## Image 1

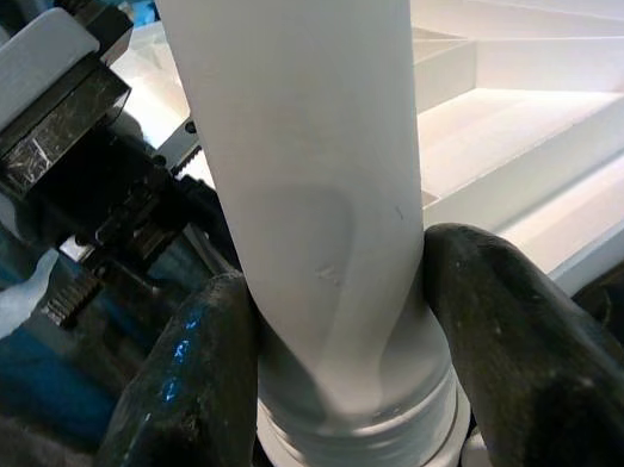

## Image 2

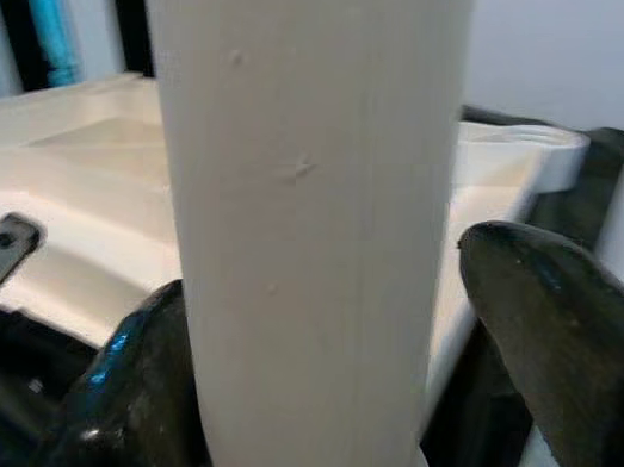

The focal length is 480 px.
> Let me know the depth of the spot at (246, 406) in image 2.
67 millimetres
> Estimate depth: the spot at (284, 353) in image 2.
63 millimetres
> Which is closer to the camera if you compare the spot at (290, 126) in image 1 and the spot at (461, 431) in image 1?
The spot at (290, 126) in image 1
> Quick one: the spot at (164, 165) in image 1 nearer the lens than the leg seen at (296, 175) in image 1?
No
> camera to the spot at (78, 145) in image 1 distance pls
143 millimetres
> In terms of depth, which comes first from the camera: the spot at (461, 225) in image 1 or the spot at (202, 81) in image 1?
The spot at (202, 81) in image 1
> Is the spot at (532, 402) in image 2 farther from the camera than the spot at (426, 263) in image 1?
No
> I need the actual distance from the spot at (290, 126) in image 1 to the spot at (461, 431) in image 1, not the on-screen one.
83 millimetres
